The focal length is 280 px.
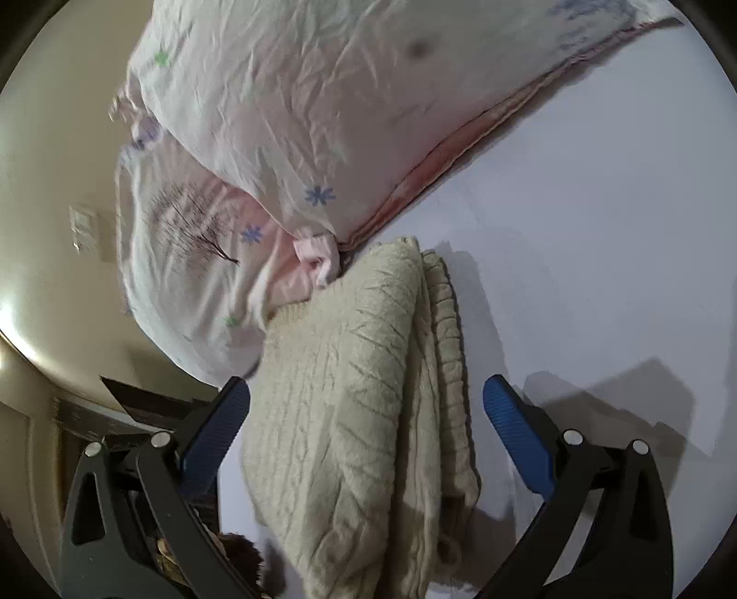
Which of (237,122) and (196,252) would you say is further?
(196,252)

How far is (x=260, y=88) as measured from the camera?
0.420 ft

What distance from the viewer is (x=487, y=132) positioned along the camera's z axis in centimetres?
17.2

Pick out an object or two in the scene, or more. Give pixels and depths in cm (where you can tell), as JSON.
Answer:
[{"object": "light switch", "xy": [83, 231]}, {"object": "cream cable-knit sweater", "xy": [350, 392]}, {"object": "white bed sheet", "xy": [599, 258], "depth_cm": 10.0}]

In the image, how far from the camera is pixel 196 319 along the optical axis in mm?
350

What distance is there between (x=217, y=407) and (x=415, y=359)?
0.094 m

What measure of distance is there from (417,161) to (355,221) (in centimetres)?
8.0

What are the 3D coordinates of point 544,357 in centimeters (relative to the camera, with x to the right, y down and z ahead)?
(8.2, 2.5, 11.4)

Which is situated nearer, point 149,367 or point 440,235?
point 440,235

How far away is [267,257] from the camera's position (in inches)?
11.97

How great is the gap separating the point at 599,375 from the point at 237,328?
15.62 inches

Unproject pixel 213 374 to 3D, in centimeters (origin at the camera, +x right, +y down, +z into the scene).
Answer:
(-29.9, 13.4, 47.2)

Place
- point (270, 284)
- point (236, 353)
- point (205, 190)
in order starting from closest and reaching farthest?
point (205, 190), point (270, 284), point (236, 353)

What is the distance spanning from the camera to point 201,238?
0.277m

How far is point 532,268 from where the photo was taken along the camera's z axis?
131 mm

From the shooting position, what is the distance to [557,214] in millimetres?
123

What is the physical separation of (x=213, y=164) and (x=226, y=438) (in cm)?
22.7

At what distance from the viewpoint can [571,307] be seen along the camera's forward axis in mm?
109
